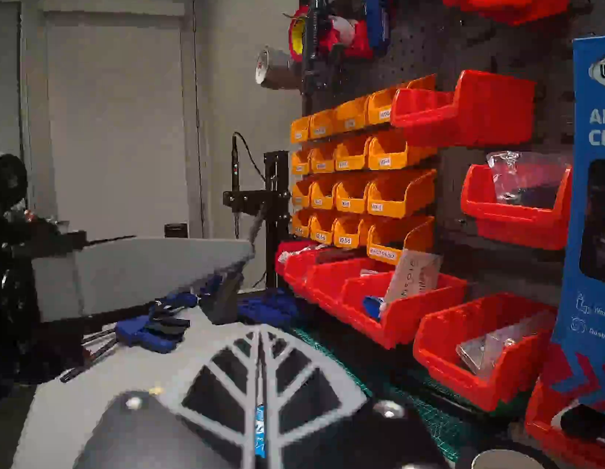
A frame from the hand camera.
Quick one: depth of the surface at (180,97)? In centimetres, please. 230.3 cm
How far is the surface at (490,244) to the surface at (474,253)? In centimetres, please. 3.1 cm
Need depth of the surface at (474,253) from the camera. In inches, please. 21.7 in
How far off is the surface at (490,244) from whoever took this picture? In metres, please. 0.524 m
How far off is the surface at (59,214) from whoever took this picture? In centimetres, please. 202.8 cm
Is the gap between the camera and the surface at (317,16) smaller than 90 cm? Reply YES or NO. YES
